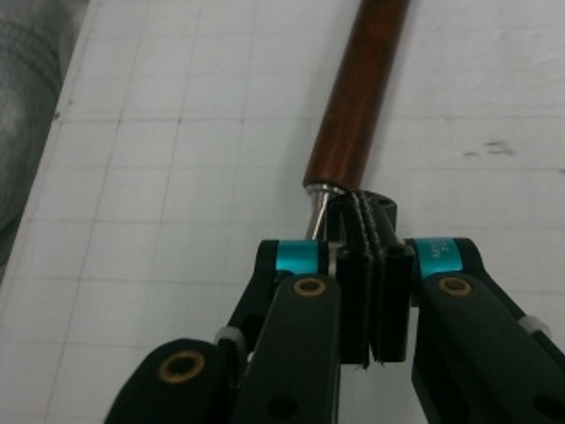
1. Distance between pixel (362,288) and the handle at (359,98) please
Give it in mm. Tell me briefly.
The distance of pixel (362,288) from the handle at (359,98) is about 74 mm.
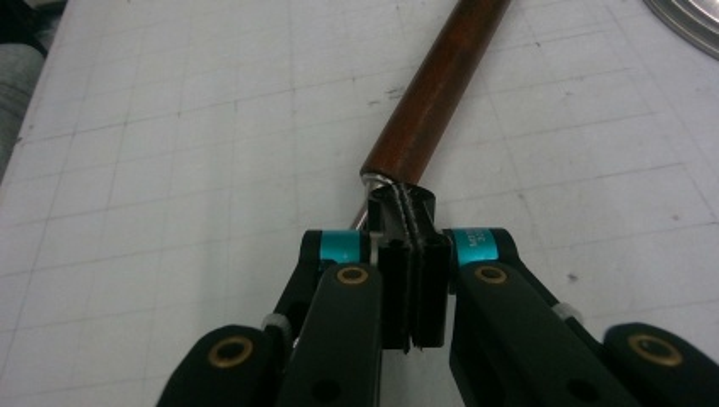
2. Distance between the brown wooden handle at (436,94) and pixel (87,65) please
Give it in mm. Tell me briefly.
The distance of the brown wooden handle at (436,94) from pixel (87,65) is about 170 mm.
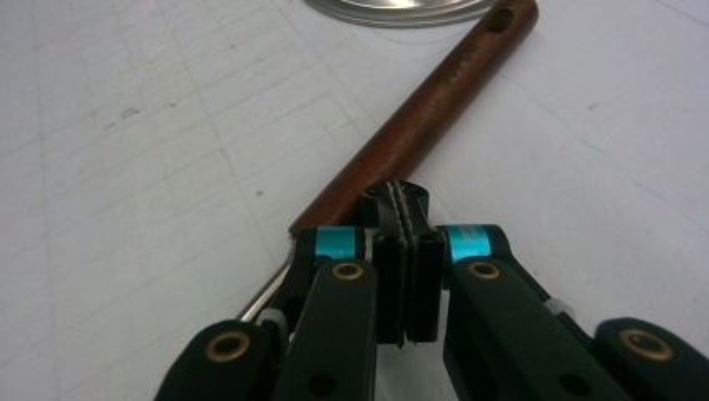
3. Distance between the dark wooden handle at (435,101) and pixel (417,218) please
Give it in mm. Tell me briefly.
The distance of the dark wooden handle at (435,101) from pixel (417,218) is about 54 mm.
